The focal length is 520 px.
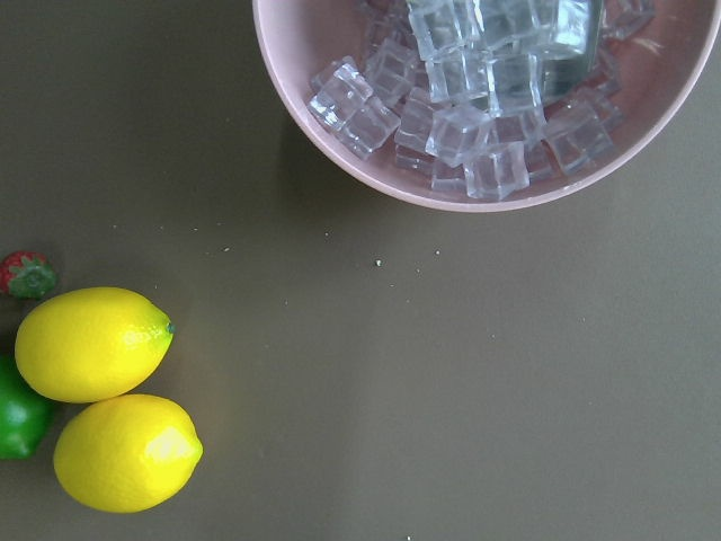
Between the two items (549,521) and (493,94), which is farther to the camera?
(549,521)

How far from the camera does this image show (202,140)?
0.338 m

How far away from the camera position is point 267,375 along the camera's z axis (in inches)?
13.37

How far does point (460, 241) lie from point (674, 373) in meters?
0.150

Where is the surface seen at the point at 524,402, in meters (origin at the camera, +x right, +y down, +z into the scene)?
(0.101, 0.083, 0.323)

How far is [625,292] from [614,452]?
3.88 inches

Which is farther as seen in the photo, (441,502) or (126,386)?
(441,502)

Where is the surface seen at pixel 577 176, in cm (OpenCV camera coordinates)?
(9.5, -4.1, 23.0)

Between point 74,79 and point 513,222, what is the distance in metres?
0.301

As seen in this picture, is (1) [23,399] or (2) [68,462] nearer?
(2) [68,462]

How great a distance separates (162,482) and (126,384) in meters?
0.060

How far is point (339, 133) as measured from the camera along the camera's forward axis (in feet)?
0.866

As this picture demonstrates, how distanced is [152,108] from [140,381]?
175mm

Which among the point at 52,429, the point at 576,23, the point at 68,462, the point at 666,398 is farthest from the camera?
the point at 52,429

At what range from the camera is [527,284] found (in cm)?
32.0

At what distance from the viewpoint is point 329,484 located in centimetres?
33.8

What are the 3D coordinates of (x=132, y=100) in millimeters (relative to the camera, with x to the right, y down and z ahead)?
(-151, -110, 342)

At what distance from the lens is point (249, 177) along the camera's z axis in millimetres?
335

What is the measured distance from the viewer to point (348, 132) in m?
0.264

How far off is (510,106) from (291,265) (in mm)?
166

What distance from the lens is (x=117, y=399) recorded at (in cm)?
30.9

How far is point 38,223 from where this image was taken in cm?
35.2

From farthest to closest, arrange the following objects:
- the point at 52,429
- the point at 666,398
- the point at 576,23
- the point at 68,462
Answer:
1. the point at 52,429
2. the point at 666,398
3. the point at 68,462
4. the point at 576,23
